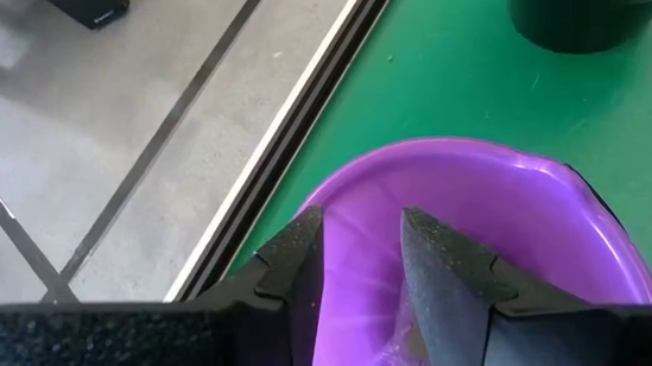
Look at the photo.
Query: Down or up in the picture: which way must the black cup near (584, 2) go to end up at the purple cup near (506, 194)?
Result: down
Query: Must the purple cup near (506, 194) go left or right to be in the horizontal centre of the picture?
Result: left
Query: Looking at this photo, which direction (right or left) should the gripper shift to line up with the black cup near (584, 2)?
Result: right
